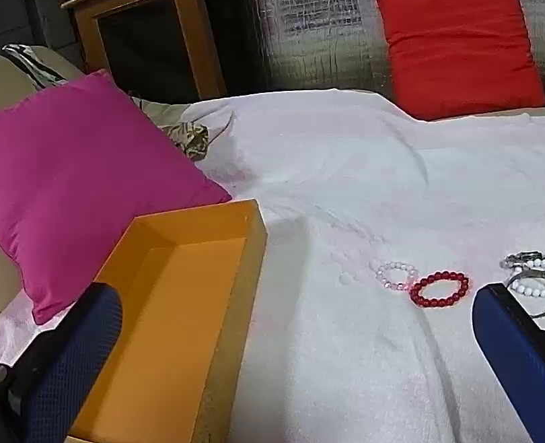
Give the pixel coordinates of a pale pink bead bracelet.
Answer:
(394, 275)

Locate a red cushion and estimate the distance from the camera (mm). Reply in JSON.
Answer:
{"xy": [460, 50], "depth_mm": 903}

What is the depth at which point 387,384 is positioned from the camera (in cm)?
35.5

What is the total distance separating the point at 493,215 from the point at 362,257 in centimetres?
19.4

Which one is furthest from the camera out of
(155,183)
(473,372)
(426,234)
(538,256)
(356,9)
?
(356,9)

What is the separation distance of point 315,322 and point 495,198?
0.327 meters

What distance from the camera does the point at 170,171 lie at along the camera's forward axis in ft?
2.265

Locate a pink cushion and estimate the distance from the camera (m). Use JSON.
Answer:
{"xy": [66, 178], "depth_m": 0.568}

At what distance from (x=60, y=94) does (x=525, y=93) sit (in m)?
1.044

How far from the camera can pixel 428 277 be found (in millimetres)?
459

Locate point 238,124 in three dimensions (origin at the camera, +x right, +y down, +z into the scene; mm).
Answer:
(-72, -201, 842)

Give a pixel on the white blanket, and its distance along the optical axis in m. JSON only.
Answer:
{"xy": [430, 178], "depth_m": 0.636}

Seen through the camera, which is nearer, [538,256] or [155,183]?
[538,256]

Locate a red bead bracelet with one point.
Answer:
(440, 289)

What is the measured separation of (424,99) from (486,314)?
93.5 cm

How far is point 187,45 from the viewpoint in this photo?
102.4 cm

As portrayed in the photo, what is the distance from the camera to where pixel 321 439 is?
0.328 m

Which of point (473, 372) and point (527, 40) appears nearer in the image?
point (473, 372)

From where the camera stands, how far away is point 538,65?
997 mm

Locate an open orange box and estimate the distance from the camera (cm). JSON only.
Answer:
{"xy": [174, 326], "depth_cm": 48.2}

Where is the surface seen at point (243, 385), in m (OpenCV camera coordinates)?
(-0.030, 0.167, 0.396)

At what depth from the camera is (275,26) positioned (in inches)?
45.29

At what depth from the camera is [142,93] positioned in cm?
114.1
